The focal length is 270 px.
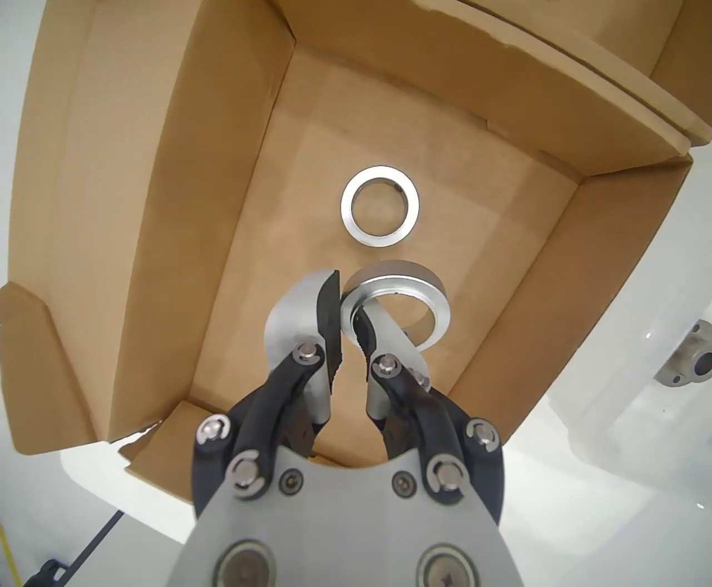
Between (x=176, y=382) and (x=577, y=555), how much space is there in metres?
0.45

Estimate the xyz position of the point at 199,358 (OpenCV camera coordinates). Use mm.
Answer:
(-129, 54, 229)

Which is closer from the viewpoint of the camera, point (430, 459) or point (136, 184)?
point (430, 459)

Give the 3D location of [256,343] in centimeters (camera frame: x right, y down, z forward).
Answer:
(-7.4, 3.8, 21.7)

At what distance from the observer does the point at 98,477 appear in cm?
29.6

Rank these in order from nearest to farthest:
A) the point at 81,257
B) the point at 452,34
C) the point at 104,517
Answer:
1. the point at 452,34
2. the point at 81,257
3. the point at 104,517

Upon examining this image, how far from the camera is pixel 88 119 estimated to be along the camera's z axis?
5.26 inches

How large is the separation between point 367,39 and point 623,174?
15.5 cm

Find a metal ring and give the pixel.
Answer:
(398, 284)

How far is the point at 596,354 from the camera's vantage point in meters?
0.19

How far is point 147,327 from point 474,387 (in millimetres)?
228

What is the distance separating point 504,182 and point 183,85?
18.8 cm

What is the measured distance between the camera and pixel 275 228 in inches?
7.56

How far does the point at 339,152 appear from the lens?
0.568 feet

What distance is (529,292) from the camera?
0.566 feet

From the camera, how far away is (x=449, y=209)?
174 millimetres

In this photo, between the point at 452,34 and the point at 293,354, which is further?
the point at 452,34

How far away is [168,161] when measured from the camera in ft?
0.44
